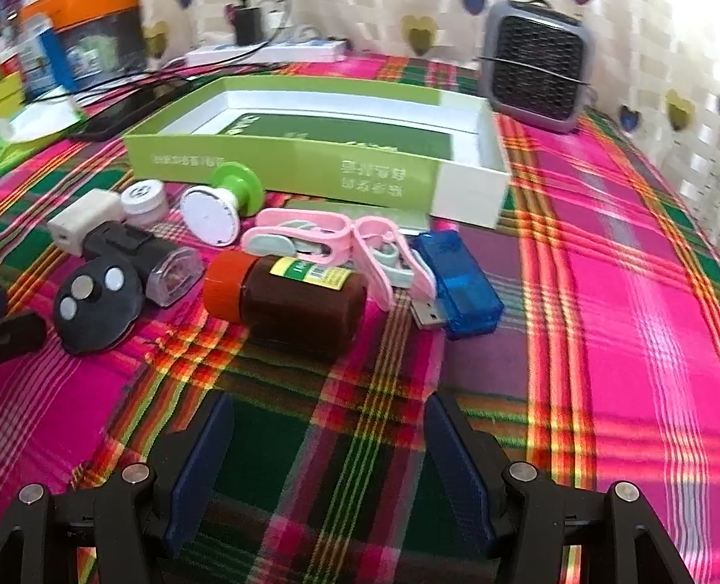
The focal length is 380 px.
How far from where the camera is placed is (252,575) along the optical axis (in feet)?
0.272

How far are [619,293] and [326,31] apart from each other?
0.611m

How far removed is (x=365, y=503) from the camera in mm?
102

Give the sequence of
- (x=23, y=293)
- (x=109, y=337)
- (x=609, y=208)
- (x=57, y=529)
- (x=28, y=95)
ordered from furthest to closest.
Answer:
(x=28, y=95)
(x=609, y=208)
(x=23, y=293)
(x=109, y=337)
(x=57, y=529)

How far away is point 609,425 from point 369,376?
101 millimetres

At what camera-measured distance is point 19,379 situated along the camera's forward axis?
114 mm

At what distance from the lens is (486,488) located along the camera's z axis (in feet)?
0.228

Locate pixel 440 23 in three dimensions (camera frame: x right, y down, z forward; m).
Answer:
(0.141, -0.433, 0.495)

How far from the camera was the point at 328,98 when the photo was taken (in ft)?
0.993

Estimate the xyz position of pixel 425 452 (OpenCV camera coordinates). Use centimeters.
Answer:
(2.2, 5.2, 11.6)

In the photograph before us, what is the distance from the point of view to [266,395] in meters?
0.126

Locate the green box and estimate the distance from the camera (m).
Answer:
(304, 164), 0.198 m

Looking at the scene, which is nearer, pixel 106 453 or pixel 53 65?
pixel 106 453

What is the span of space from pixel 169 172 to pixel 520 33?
0.341 metres

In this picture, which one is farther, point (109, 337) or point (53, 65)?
point (53, 65)

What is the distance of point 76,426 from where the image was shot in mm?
106

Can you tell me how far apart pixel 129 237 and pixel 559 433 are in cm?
20.0

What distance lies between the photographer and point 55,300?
128 millimetres
